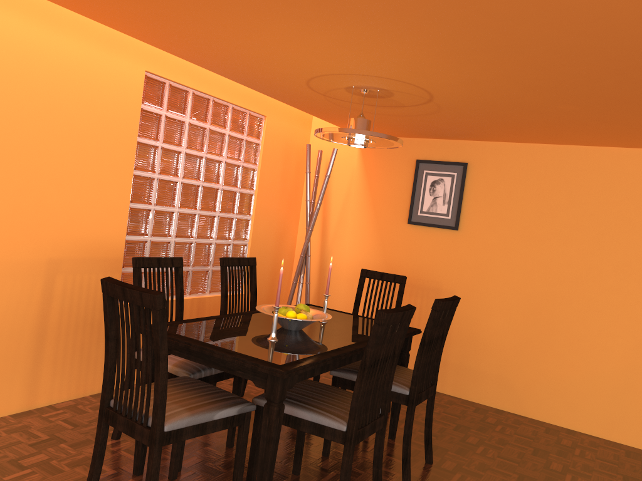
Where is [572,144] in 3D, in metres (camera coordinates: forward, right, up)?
(3.37, 1.53, 0.58)

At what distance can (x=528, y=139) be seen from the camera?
340 cm

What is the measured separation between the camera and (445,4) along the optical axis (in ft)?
5.10

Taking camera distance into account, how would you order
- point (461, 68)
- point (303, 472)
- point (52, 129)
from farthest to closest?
point (52, 129) → point (303, 472) → point (461, 68)

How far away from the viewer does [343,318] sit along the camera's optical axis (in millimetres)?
2851

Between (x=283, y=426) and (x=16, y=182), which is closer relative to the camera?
(x=16, y=182)

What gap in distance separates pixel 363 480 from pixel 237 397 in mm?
763

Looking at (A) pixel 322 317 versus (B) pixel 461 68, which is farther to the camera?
(A) pixel 322 317

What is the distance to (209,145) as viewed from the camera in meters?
3.43

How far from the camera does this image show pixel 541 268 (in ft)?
11.4

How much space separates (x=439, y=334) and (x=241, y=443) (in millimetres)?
1014

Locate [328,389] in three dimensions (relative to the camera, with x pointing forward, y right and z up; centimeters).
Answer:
(216, 3, -58)

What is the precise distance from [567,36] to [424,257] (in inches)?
91.0

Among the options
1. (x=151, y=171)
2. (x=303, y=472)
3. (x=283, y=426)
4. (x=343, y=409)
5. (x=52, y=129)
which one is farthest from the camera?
(x=151, y=171)

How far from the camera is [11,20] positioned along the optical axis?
7.53 ft

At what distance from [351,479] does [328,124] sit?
2715 mm

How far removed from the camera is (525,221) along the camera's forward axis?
353cm

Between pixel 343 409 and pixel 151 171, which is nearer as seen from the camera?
pixel 343 409

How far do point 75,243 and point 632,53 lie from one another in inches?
96.0

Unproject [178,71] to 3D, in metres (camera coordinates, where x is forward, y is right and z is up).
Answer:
(3.10, -0.80, 0.95)

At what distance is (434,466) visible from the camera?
258 centimetres

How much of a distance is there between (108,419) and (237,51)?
150 cm

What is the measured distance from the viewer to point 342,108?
3.22 m
